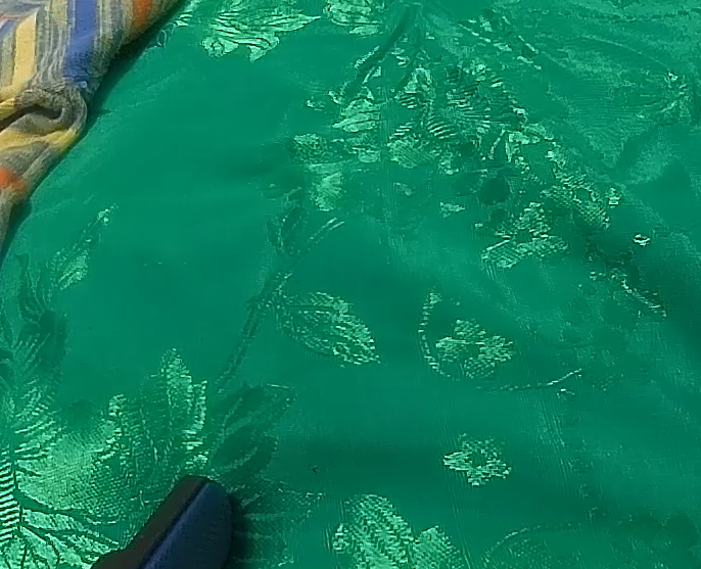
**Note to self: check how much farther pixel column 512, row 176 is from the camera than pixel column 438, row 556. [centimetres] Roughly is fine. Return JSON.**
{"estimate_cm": 4}

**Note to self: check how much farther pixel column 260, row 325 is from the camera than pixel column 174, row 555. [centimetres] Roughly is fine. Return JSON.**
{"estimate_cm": 3}

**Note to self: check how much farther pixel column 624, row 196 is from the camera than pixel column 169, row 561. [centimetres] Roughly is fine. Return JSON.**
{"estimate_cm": 4}

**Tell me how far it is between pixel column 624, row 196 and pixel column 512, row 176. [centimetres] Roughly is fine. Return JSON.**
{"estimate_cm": 2}

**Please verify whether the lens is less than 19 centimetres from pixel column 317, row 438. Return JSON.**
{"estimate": true}

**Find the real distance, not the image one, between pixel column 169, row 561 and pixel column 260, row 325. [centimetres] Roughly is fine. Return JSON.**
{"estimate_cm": 4}

